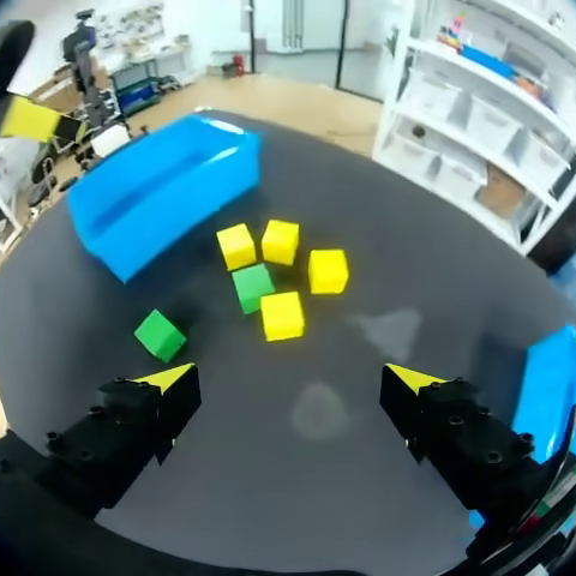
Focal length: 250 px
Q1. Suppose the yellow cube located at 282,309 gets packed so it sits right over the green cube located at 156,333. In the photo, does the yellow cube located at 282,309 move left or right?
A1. left

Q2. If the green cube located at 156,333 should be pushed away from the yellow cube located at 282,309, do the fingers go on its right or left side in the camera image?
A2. right

